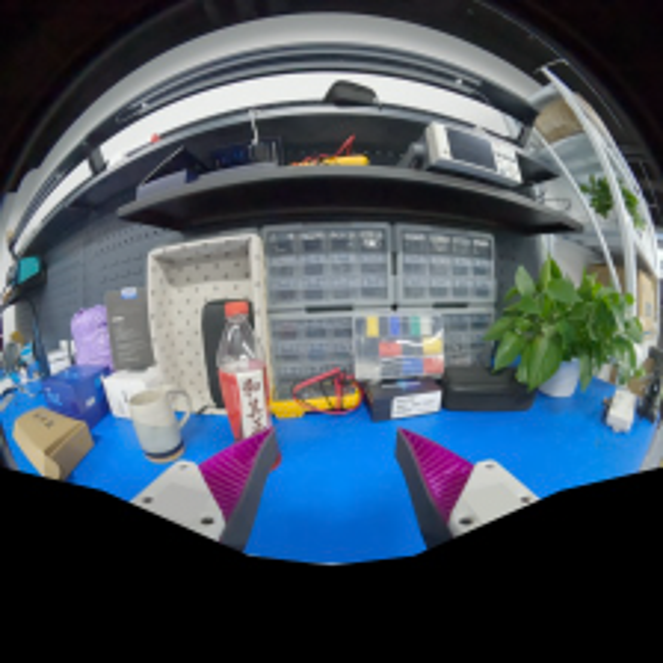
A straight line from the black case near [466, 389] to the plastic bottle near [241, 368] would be 396 mm long.
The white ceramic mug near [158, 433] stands 102 mm high.
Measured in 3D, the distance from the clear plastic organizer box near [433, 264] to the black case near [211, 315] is 479 mm.
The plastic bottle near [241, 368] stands 223 mm high.
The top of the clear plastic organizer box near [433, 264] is 368 mm above the work surface.
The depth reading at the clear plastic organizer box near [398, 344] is 512 mm.
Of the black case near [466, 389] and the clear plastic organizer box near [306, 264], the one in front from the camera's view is the black case.
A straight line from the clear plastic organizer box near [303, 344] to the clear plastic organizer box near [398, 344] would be 202 mm long.
